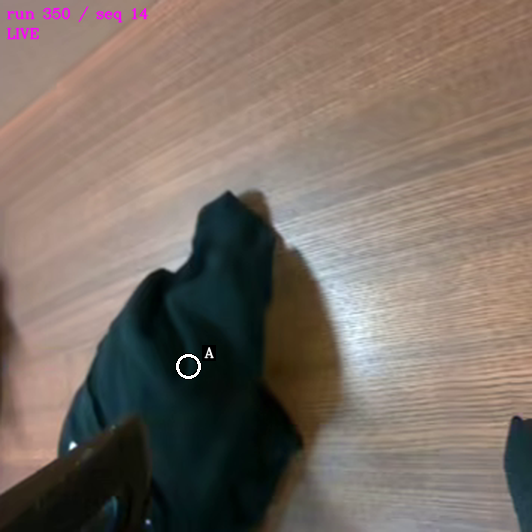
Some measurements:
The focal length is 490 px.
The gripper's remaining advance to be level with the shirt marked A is 155 millimetres.
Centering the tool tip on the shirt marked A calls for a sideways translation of 87 millimetres to the left.
